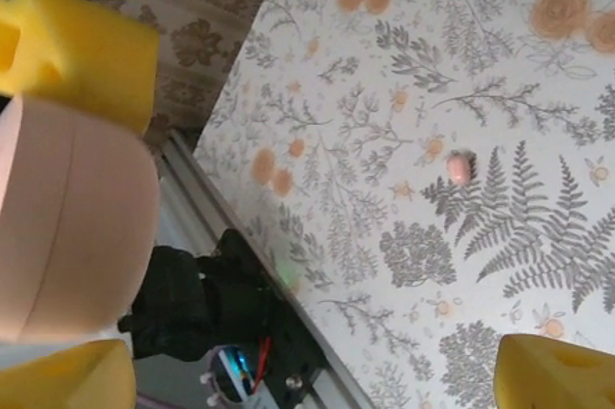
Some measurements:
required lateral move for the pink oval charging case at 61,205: Left.
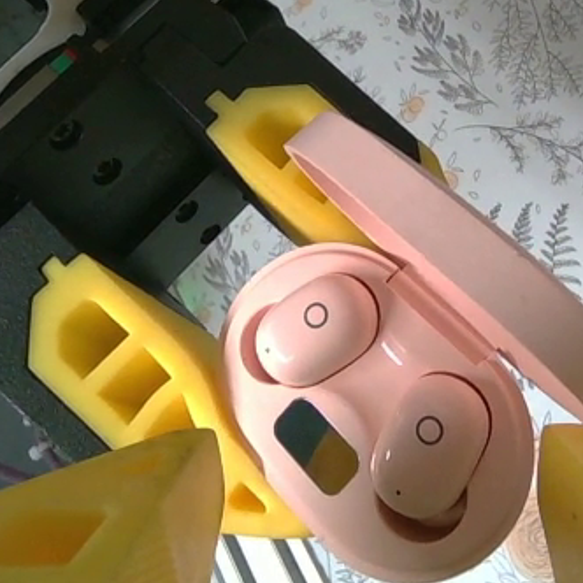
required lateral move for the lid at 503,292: Right.
